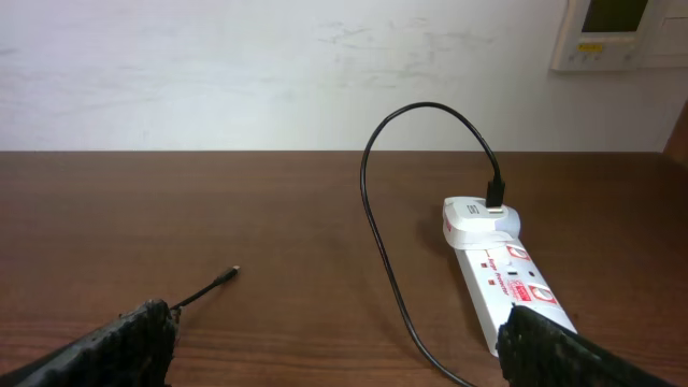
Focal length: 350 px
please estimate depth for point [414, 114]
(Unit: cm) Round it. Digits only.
59

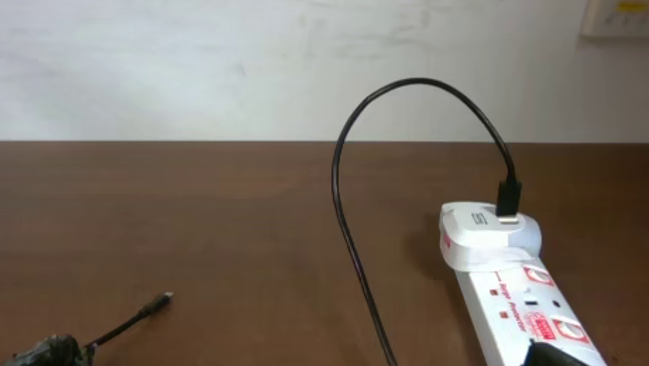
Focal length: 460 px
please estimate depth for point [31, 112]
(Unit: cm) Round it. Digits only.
60

